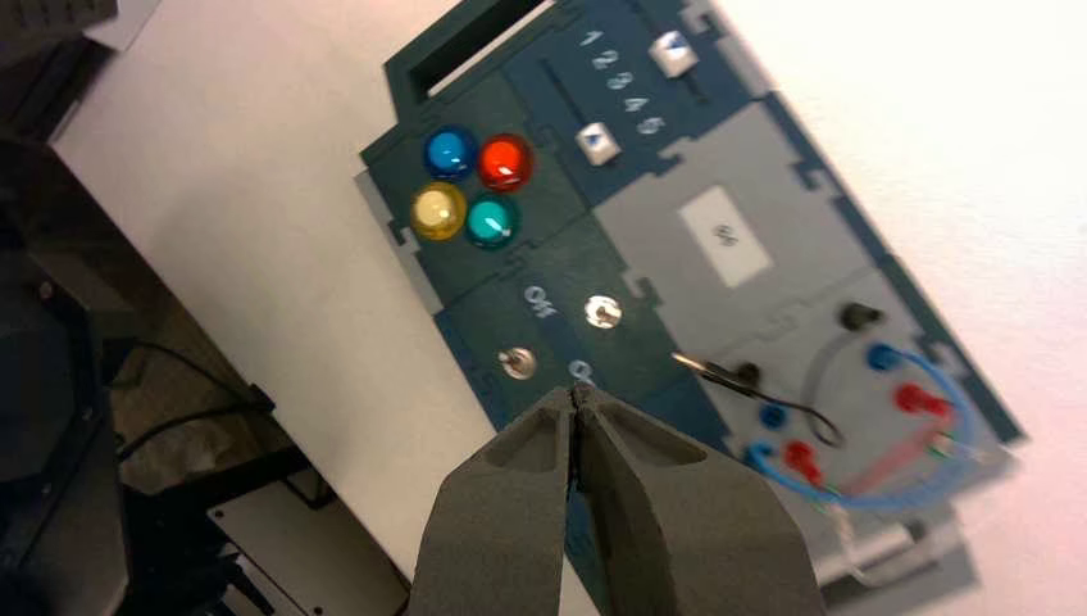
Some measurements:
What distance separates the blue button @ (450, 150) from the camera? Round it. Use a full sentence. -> The range from the camera to the blue button @ (450, 150) is 30 cm.
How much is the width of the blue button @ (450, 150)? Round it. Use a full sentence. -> For the blue button @ (450, 150), the width is 3 cm.
